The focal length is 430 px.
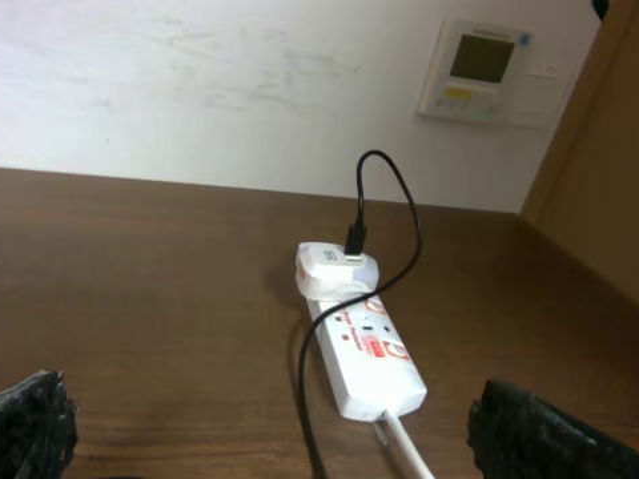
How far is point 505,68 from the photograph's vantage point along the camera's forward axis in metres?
0.636

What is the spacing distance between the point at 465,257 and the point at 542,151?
0.276 m

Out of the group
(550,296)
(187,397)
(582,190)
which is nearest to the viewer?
(187,397)

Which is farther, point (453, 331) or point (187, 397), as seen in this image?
point (453, 331)

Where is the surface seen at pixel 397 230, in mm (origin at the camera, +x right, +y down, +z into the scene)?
(105, -12, 607)

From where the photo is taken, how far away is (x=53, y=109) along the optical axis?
1.675 ft

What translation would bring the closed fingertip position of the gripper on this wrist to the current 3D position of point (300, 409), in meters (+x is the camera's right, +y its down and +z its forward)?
(-0.004, 0.086, 0.212)

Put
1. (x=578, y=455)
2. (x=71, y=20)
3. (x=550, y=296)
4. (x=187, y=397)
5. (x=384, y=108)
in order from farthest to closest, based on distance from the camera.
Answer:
1. (x=384, y=108)
2. (x=550, y=296)
3. (x=71, y=20)
4. (x=187, y=397)
5. (x=578, y=455)

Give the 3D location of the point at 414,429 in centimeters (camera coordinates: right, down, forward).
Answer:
(6.7, 13.5, 31.4)

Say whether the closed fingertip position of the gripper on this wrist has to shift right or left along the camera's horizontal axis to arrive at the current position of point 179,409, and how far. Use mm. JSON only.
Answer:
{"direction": "left", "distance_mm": 84}

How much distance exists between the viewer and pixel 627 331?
49.9cm

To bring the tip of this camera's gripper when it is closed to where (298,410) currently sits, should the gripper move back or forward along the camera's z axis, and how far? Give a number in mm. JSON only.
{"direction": "forward", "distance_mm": 210}

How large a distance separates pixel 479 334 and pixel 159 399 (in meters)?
0.304

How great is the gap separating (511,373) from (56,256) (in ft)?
1.422

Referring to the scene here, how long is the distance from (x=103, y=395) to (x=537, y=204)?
70.4 centimetres

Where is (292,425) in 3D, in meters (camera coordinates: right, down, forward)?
(-0.019, 0.126, 0.292)

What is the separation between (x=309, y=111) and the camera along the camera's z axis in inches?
23.47

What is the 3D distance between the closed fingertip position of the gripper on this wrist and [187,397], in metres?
0.225

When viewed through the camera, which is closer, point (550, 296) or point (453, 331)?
point (453, 331)

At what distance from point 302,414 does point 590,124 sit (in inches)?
24.07

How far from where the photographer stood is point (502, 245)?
643 millimetres

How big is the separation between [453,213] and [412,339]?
36.0 centimetres

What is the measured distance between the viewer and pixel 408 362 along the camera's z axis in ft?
1.106

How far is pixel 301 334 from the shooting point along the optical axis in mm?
375

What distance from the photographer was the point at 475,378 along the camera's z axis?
1.236 ft

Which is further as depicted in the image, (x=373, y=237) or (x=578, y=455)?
(x=373, y=237)

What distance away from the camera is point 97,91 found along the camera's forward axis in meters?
0.514
